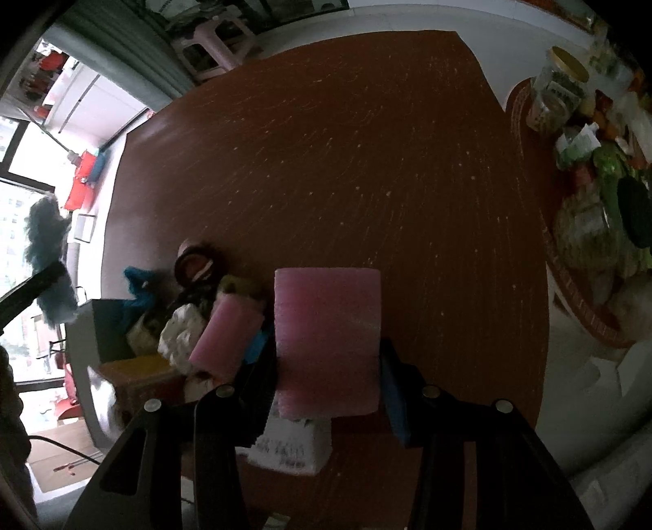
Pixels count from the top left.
Question: Going by depth from the camera, is the blue cloth at (x=140, y=281) the nearer one relative to the cardboard box at (x=138, y=374)? (Y/N)
Answer: N.

Question: How far is the pink foam block at (x=326, y=334) from where the picture was taken?
Answer: ~10.2 cm.

Question: How long would a straight line from the table at (x=367, y=163) to the white printed packet at (x=291, y=446) be?
Answer: ~29.0 cm.

Question: Tell me how far it is between the spot at pixel (x=375, y=425) and the pink foam block at (x=326, y=334).
Answer: ~18.8 cm.

Question: From the camera, how far is the spot at pixel (x=408, y=97)?
Answer: ~24.5 cm.

Question: I'm trying to figure out if the spot at pixel (x=482, y=257) or the table at (x=367, y=163) is closer to the camera. Which?
Answer: The spot at pixel (x=482, y=257).

